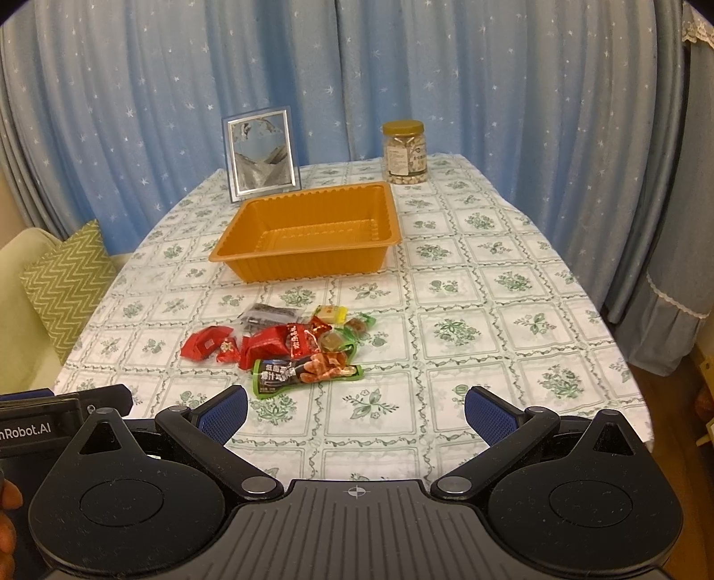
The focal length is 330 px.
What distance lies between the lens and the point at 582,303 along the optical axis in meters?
0.378

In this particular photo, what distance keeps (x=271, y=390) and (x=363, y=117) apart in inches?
33.31

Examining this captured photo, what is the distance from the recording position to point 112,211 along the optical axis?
3.446ft

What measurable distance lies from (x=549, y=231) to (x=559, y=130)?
39.4 cm

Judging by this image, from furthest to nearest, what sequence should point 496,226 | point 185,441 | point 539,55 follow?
point 539,55
point 496,226
point 185,441

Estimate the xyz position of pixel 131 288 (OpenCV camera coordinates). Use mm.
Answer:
(-427, -38, 533)

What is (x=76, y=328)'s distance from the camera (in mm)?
856

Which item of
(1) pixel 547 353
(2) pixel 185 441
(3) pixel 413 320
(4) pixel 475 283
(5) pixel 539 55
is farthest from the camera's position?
(5) pixel 539 55

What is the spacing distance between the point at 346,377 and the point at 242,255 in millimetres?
230

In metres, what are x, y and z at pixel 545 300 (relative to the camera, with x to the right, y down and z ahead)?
(0.251, -0.010, 0.392)

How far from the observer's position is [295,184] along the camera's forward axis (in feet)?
2.368

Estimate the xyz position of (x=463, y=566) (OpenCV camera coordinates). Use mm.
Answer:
(16, 38, 37)

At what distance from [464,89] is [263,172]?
2.069ft

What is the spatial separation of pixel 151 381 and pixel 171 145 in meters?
0.907

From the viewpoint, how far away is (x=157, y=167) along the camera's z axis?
941mm

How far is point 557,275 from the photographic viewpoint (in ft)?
1.411

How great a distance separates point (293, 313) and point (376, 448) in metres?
0.199

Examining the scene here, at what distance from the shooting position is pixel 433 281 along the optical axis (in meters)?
0.453

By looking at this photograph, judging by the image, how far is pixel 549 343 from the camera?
0.339m

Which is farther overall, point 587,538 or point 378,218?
point 378,218

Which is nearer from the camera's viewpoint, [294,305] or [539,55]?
[294,305]

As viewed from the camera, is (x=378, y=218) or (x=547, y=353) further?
(x=378, y=218)

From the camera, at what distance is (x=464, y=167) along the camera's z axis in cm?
79.5
